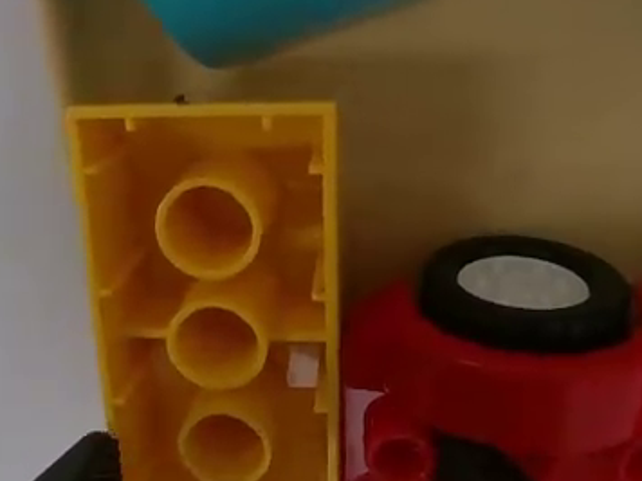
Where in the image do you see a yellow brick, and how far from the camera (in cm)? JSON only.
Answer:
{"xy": [220, 226], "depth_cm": 8.8}

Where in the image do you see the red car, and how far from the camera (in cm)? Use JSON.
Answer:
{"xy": [621, 395], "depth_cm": 8.1}

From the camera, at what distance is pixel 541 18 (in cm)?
10.0

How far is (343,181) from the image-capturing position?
0.110m

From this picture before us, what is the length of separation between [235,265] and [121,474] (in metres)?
0.035

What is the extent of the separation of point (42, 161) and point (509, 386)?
0.079 metres

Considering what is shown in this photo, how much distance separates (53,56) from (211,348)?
45mm

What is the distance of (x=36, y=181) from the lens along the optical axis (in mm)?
113

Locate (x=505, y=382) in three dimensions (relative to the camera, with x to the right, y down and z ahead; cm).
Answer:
(2.1, 1.6, 8.2)

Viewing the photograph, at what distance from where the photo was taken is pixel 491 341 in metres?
0.087

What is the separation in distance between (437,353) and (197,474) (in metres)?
0.034

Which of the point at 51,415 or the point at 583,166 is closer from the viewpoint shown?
the point at 583,166

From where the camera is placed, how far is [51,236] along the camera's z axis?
116 mm

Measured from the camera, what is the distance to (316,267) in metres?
0.088

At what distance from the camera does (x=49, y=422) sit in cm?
13.0

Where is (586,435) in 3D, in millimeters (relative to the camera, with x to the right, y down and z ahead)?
(30, 22, 82)

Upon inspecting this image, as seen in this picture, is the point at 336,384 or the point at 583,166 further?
the point at 583,166

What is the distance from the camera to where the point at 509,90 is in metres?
0.104

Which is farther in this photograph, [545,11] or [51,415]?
[51,415]
